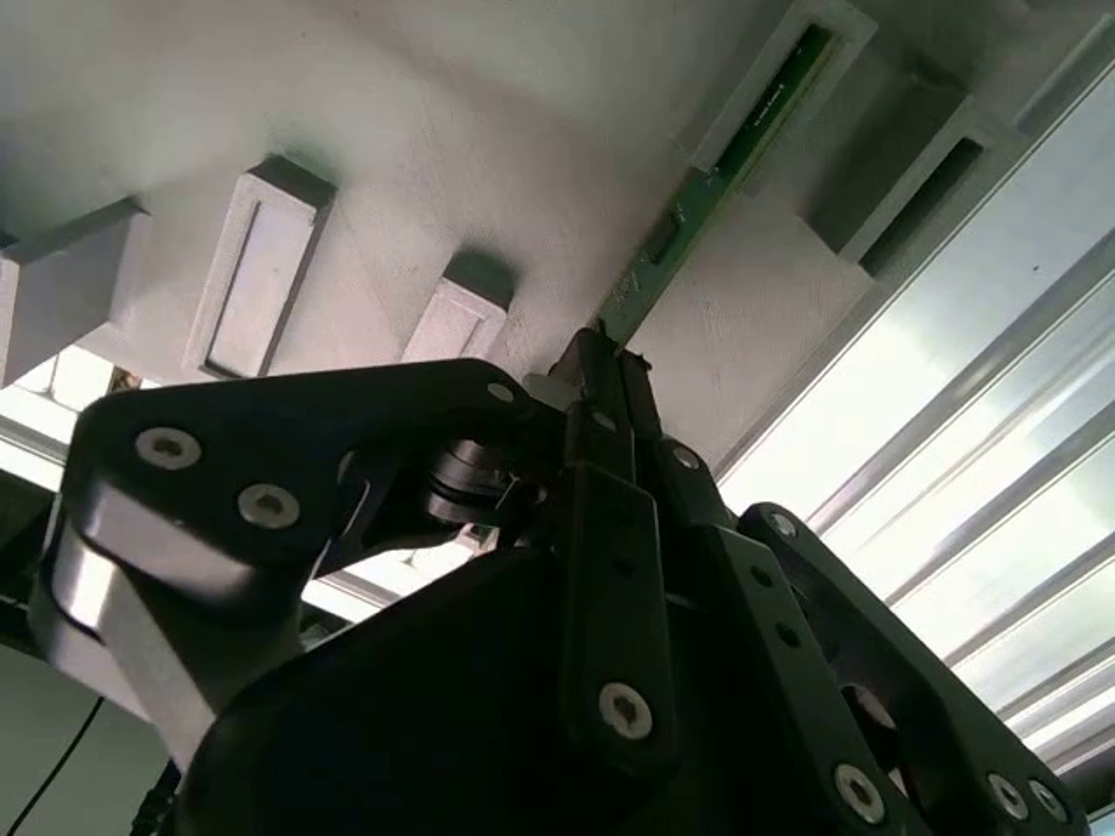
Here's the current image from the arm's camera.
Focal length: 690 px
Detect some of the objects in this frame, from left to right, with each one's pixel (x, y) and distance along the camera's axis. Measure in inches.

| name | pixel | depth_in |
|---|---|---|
| gray rectangular slotted block | [56, 288] | 5.8 |
| gray rectangular slotted block | [276, 216] | 6.0 |
| gray rectangular slotted block | [466, 316] | 6.4 |
| gray rectangular slotted block | [762, 49] | 5.5 |
| gray rectangular slotted block | [938, 138] | 5.0 |

